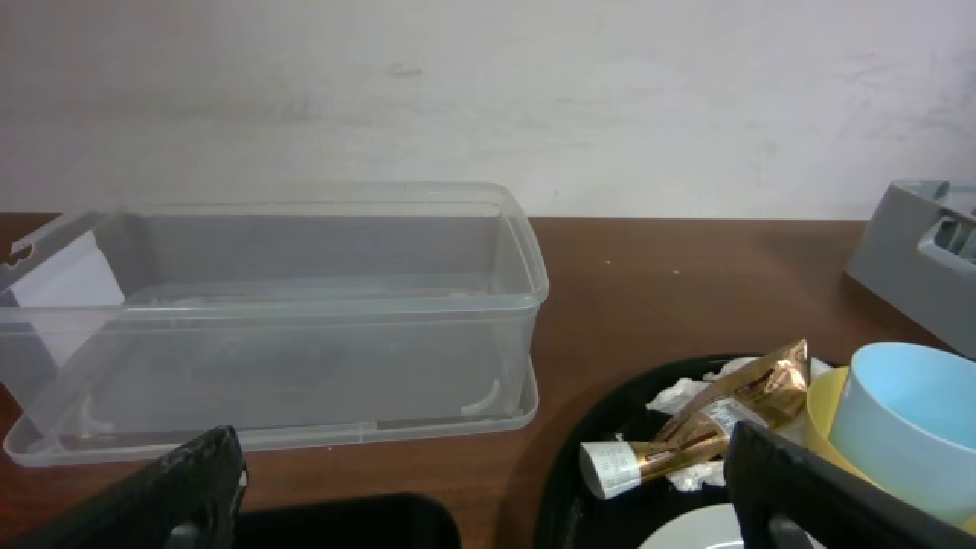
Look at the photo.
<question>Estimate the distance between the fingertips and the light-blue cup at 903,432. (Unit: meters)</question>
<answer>0.229</answer>
